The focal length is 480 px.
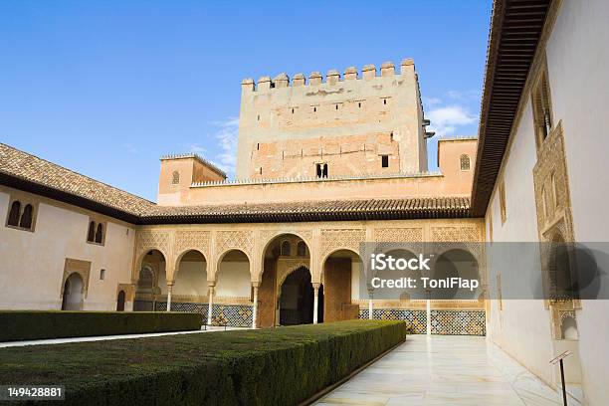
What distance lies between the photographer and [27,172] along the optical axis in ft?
45.4

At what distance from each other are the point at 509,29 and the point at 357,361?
496cm

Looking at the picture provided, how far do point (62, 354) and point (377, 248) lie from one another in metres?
13.2

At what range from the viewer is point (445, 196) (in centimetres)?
1747

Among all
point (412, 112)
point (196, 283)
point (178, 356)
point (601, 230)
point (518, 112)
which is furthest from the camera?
point (412, 112)

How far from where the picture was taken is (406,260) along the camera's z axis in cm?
1662

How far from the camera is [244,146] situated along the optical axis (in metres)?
25.8

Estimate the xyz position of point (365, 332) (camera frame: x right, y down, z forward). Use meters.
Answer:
(1.00, 2.11, 7.82)

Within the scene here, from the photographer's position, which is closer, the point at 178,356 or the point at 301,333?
the point at 178,356

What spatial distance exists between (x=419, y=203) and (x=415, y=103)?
30.6 ft

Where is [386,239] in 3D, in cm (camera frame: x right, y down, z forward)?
(267, 118, 1562)

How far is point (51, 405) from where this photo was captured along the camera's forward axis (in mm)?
1863

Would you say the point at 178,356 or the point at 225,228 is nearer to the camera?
the point at 178,356

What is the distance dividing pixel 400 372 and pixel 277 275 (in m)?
11.7

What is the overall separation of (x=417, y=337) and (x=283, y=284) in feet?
21.9

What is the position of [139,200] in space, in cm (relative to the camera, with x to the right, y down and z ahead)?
(-682, -10, 1991)

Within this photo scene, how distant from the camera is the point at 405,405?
475 cm

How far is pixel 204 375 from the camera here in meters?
2.97

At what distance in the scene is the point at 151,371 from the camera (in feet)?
8.37

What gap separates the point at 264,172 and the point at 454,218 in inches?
478

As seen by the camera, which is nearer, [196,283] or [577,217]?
[577,217]

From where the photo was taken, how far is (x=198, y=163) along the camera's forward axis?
21078 millimetres

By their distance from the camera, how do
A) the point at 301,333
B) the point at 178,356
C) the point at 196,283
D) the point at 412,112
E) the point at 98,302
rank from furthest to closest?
the point at 412,112
the point at 196,283
the point at 98,302
the point at 301,333
the point at 178,356
